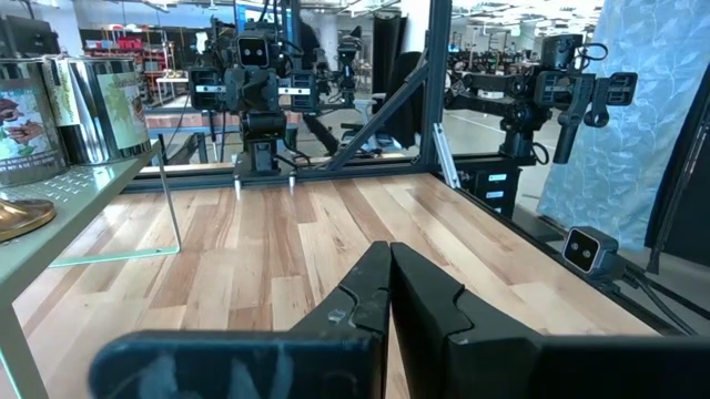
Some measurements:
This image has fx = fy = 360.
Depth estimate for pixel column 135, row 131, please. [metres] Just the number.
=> 0.35
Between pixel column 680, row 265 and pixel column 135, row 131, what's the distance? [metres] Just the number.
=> 2.67
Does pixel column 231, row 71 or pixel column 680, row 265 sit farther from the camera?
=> pixel column 680, row 265
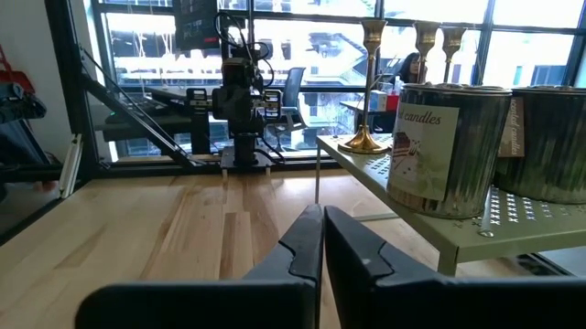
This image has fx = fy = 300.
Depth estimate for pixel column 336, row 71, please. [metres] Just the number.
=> 3.61
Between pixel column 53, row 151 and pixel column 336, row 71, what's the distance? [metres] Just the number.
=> 3.20
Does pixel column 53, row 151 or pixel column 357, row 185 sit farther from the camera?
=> pixel column 53, row 151
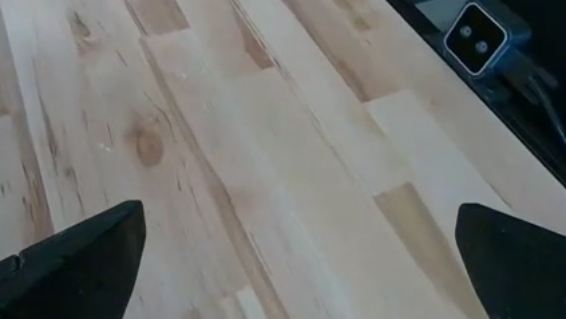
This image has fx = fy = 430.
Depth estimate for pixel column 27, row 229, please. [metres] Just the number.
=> 0.24
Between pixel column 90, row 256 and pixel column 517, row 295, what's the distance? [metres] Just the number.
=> 0.08
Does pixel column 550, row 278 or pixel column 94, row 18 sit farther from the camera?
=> pixel column 94, row 18
